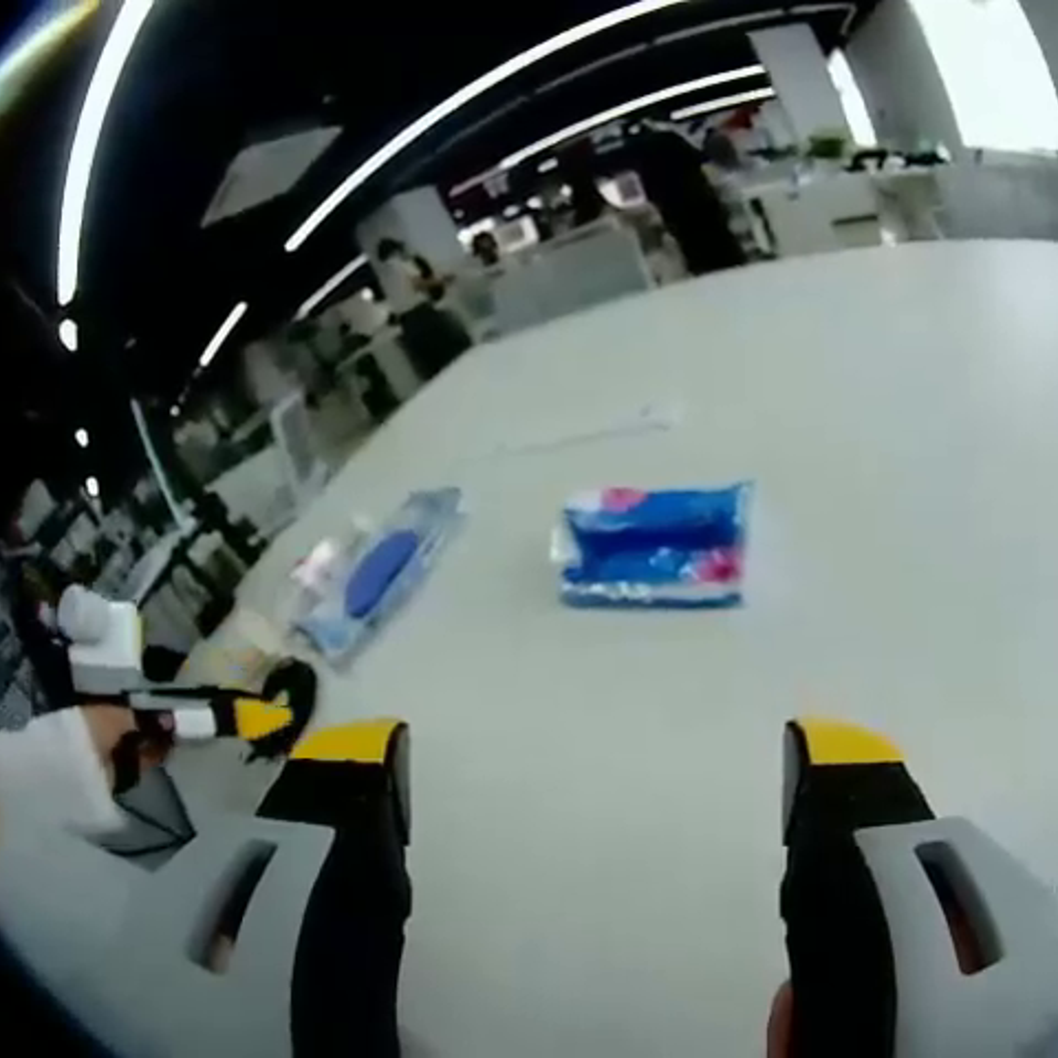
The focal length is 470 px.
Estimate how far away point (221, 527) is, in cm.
75.5
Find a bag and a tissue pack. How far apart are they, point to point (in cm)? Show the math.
Bag: pixel (378, 567), depth ~ 45.3 cm
Tissue pack: pixel (653, 543), depth ~ 31.0 cm
Offset across the image ~ 26.5 cm
Depth offset = 45.3 - 31.0 = 14.3 cm
Total distance = sqrt(offset across the image**2 + depth offset**2) = sqrt(26.5**2 + 14.3**2) = 30.1 cm
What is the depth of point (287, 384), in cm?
407.0
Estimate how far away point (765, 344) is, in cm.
50.7
